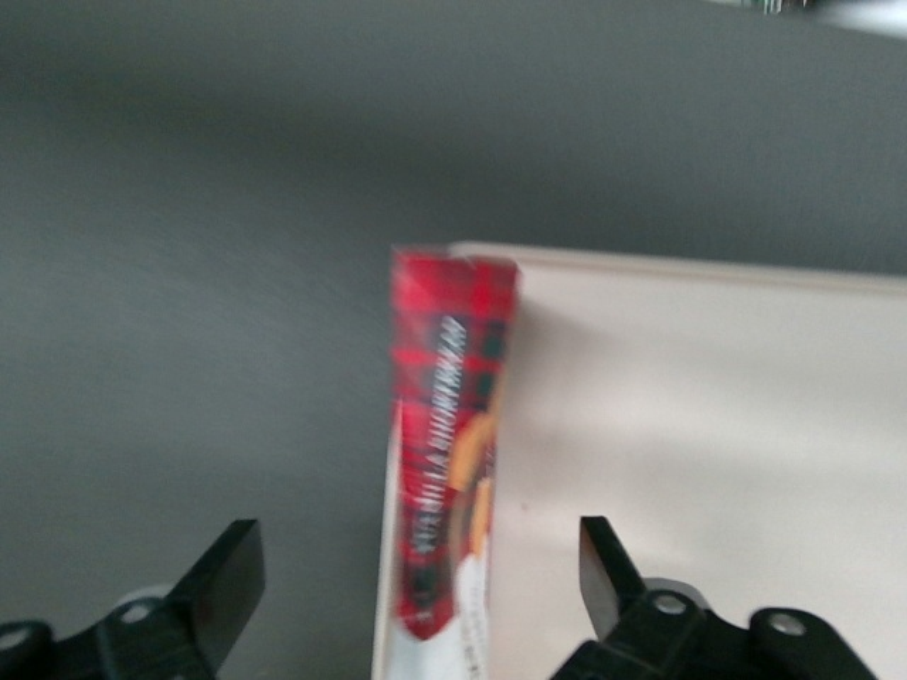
Q: Along the approach direction, how far must the gripper still advance to reach the tray at (709,468) (cm)? Round it.
A: 12 cm
Q: Could you tell me how far to the left or right the tray at (709,468) is from the fingers (cm)? Round it.
A: Right: 14 cm
